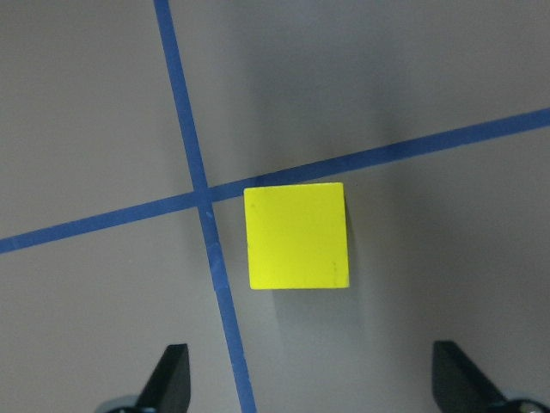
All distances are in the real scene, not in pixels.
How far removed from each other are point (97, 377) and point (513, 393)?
0.848 feet

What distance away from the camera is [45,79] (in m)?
0.273

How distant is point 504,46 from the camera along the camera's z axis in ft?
0.738

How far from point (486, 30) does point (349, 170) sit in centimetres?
11.1

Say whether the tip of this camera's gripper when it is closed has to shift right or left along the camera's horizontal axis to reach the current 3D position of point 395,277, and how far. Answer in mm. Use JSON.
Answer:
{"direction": "right", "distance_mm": 57}

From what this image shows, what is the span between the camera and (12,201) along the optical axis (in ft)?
0.910

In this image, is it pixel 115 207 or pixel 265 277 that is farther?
pixel 115 207

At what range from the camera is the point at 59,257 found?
272 millimetres

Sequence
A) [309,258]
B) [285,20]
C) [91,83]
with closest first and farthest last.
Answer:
[309,258] < [285,20] < [91,83]

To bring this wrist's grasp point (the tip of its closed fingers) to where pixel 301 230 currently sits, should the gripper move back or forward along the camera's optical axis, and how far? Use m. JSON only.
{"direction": "forward", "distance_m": 0.033}

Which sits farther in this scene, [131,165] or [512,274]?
[131,165]

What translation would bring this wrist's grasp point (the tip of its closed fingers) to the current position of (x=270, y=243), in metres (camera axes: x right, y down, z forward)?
(-0.016, -0.040, 0.036)

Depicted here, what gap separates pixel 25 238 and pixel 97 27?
153 millimetres

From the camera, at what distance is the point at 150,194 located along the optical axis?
26.1 centimetres

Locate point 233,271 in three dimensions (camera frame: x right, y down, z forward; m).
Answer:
(-0.028, 0.040, 0.252)

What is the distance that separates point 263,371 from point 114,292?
111 millimetres

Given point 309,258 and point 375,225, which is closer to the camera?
point 309,258

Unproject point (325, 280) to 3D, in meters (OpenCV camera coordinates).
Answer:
(0.023, 0.035, 0.191)

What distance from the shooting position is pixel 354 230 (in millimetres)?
239

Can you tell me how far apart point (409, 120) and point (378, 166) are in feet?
0.105

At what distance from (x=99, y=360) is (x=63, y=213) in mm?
102

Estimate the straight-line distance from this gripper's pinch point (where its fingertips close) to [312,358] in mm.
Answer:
91

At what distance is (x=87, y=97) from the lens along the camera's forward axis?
26.8cm

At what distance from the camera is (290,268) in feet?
0.636

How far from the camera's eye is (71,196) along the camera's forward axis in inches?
10.64

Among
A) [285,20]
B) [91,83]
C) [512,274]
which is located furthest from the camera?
[91,83]

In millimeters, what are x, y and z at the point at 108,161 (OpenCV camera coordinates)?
(-112, -31, 266)
